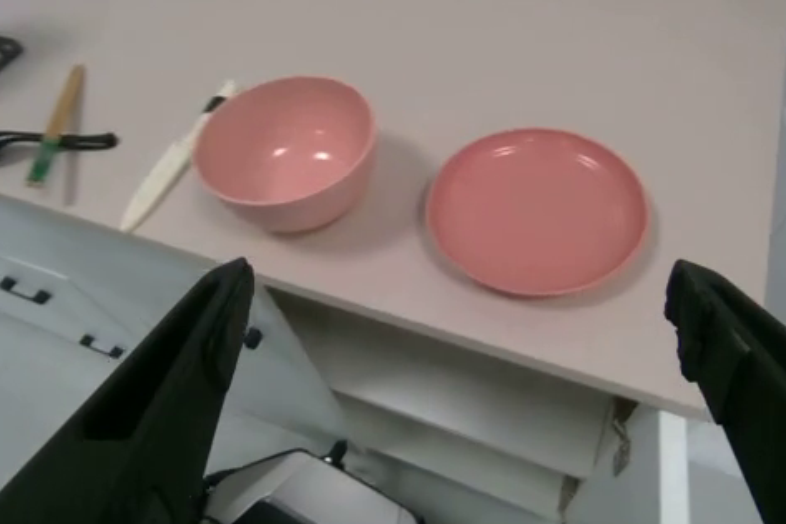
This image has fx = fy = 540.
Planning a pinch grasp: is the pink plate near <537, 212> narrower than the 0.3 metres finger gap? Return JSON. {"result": true}
